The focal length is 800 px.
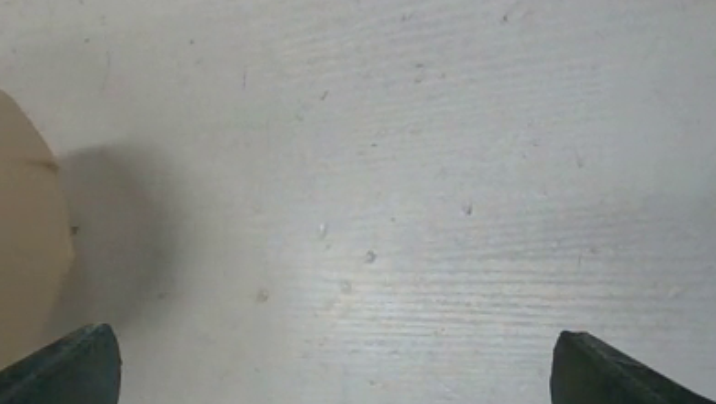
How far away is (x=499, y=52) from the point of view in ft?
0.92

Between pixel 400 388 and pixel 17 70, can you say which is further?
pixel 17 70

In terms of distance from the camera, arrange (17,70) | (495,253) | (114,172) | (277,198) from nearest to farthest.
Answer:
1. (495,253)
2. (277,198)
3. (114,172)
4. (17,70)

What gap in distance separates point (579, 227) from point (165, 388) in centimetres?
16.1

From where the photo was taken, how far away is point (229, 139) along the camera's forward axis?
31.1 cm

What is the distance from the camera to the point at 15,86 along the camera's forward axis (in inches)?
14.11

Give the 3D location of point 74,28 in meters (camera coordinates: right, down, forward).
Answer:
(-0.125, -0.076, 0.353)

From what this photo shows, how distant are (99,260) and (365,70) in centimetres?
13.1

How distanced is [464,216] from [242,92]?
10.4 cm

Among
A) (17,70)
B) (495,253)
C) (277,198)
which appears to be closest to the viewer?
(495,253)

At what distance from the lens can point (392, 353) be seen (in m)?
0.27

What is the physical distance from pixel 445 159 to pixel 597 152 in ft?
0.17

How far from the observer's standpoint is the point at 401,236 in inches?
10.89

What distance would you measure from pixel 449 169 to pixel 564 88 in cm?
4.7

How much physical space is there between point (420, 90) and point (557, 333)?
0.10m

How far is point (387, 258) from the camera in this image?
0.28m

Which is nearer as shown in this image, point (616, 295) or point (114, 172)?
point (616, 295)

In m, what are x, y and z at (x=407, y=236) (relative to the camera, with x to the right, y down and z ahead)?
(0.017, 0.012, 0.276)

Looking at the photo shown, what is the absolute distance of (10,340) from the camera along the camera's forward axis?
243mm

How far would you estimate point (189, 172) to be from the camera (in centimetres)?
31.4

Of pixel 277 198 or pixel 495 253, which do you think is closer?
pixel 495 253

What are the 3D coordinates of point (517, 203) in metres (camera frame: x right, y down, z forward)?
(0.053, 0.001, 0.265)

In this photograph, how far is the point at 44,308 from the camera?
0.819 ft
